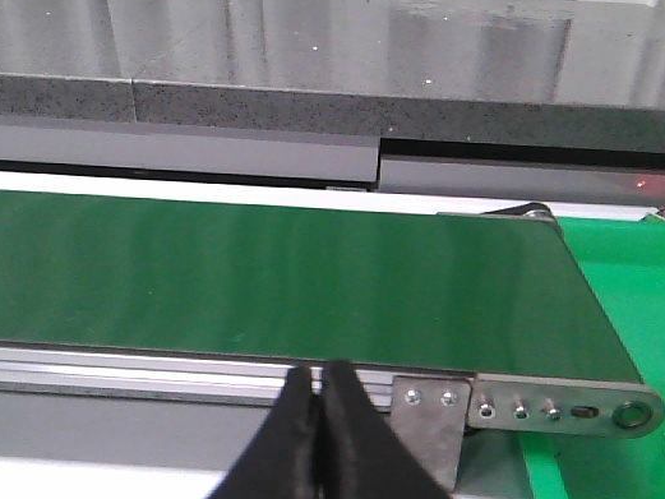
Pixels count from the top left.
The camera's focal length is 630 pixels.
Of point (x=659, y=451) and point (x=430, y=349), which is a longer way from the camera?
Point (x=659, y=451).
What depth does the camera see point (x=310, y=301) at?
~0.317 m.
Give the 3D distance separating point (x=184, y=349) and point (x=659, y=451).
~0.251 m.
